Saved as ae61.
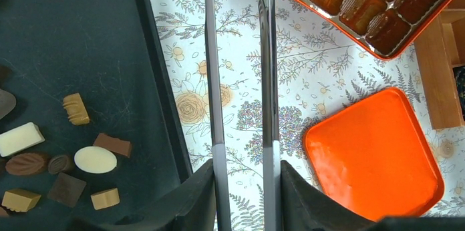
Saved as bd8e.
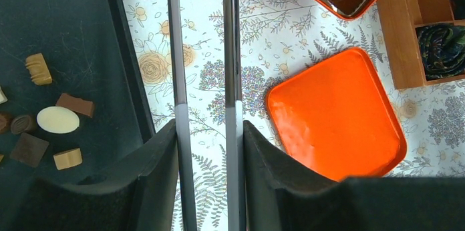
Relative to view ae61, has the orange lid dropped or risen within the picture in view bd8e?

risen

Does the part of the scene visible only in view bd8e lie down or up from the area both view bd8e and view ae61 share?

down

